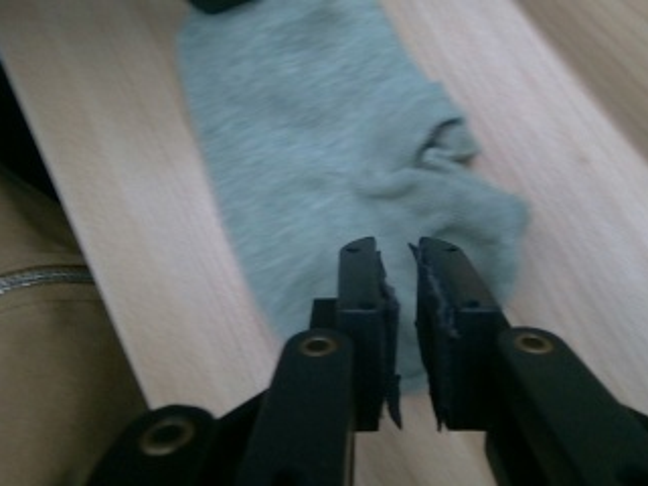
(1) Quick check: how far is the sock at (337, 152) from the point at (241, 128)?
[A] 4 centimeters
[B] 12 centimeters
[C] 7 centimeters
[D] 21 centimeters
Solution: [A] 4 centimeters
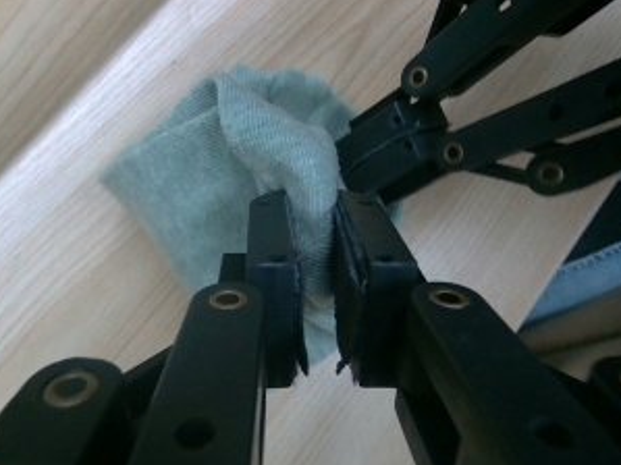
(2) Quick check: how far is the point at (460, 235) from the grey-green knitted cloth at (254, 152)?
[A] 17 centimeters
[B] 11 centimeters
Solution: [B] 11 centimeters
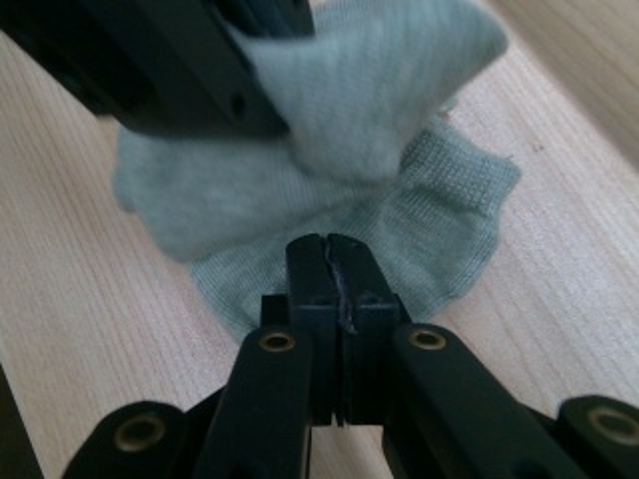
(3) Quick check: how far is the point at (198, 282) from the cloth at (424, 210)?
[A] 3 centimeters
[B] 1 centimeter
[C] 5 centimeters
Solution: [C] 5 centimeters
